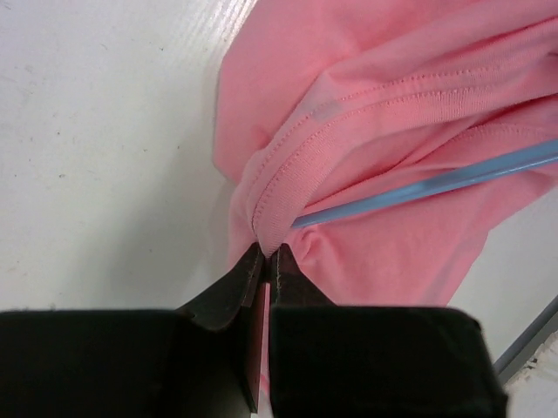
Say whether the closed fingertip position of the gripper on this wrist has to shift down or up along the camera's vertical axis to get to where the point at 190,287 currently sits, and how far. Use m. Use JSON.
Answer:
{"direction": "down", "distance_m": 0.029}

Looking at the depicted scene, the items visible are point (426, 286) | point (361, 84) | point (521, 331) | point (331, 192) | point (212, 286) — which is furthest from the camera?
point (521, 331)

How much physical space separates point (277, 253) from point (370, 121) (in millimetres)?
64

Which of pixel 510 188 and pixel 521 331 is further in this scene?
pixel 521 331

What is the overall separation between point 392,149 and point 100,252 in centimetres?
16.1

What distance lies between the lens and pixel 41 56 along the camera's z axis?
0.151 meters

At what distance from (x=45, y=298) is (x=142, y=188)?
88mm

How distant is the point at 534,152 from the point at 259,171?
0.130 m

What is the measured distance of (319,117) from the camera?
0.437 ft

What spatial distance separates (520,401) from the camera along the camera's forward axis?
0.274m

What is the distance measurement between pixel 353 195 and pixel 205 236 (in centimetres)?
8.5

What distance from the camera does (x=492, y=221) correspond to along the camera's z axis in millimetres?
178

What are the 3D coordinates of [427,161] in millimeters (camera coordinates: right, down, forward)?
(70, -23, 161)

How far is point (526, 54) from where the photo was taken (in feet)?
0.436

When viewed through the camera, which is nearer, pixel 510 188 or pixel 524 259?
pixel 510 188

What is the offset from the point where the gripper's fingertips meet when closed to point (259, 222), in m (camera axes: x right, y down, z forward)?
(-0.002, -0.012, -0.015)

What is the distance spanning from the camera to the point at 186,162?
0.175 meters

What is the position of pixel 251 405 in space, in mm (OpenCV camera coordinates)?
(-9, 61, 106)

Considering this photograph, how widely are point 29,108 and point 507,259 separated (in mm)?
290

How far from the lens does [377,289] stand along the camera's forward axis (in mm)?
177

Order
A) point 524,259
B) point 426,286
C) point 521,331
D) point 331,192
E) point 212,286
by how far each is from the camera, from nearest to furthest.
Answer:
point 212,286
point 331,192
point 426,286
point 524,259
point 521,331

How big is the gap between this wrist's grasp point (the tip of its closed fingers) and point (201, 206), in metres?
0.054

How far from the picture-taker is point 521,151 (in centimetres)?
15.8

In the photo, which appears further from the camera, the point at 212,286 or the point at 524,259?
the point at 524,259

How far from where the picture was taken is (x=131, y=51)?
0.155 meters

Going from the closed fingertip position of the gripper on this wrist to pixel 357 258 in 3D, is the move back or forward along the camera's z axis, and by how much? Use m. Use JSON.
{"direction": "forward", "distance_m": 0.022}

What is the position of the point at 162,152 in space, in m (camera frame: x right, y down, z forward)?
(-0.059, -0.029, 0.172)
